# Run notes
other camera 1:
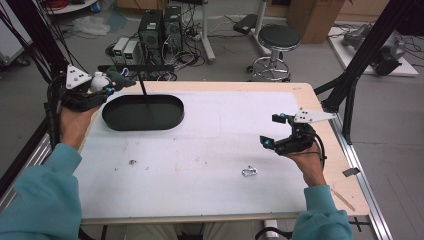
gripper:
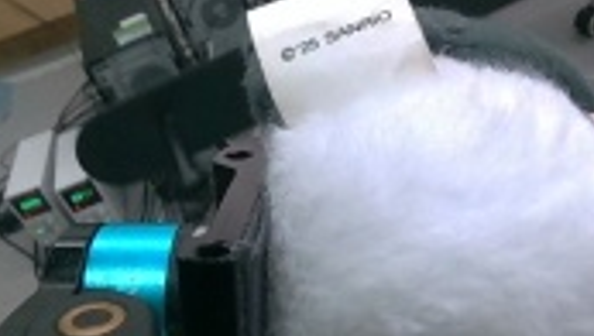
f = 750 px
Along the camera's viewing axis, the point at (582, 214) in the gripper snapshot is 80 mm out.
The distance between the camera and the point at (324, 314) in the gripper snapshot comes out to 79 mm.
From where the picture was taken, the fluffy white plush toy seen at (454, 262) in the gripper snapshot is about 76 mm away.
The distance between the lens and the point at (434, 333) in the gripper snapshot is 75 mm.
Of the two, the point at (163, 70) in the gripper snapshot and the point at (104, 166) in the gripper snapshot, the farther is the point at (163, 70) in the gripper snapshot.
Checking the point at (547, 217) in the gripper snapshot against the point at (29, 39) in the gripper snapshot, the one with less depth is the point at (547, 217) in the gripper snapshot.
